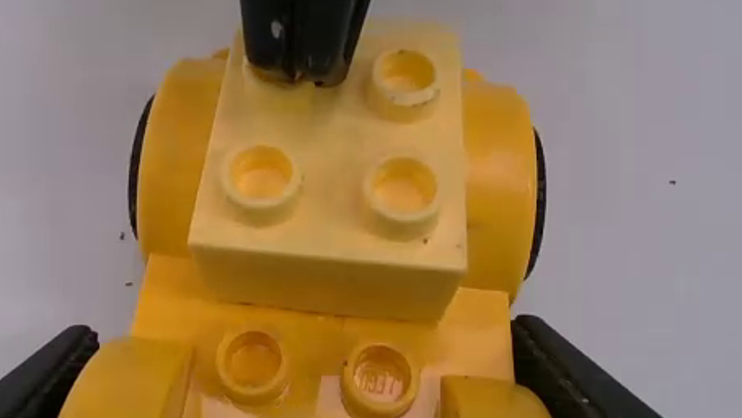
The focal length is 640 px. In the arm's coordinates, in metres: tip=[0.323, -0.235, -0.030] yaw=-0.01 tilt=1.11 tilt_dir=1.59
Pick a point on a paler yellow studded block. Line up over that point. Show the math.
Paler yellow studded block: at (331, 227)
Where the gripper would land: (299, 358)
Error right in the image ≈ 0.006 m
Error up in the image ≈ 0.004 m
Image right, in the arm's axes = (cos(yaw), sin(yaw)) = (cos(-0.01), sin(-0.01)) = (1.000, -0.010)
Image up, in the arm's axes = (-sin(yaw), cos(yaw)) = (0.010, 1.000)
Move = error right * image right + error up * image up = 0.006 * (1.000, -0.010) + 0.004 * (0.010, 1.000) = (0.006, 0.004) m
Target = tip + move = (0.323, -0.235) + (0.006, 0.004) = (0.329, -0.231) m
Length of the move = sqrt(0.006^2 + 0.004^2) = 0.007 m
Already lined up (within 0.02 m)? 0.007 < 0.02, so yes
